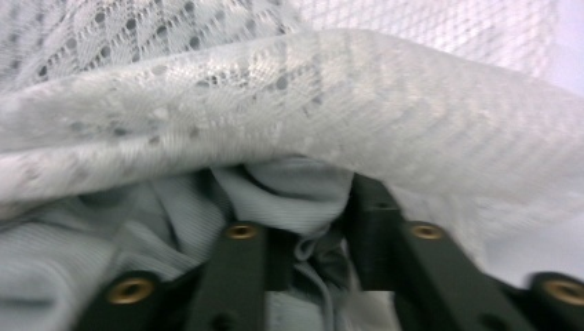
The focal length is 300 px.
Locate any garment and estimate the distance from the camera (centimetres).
x=289, y=197, 8 cm
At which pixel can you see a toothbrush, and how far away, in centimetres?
toothbrush not found
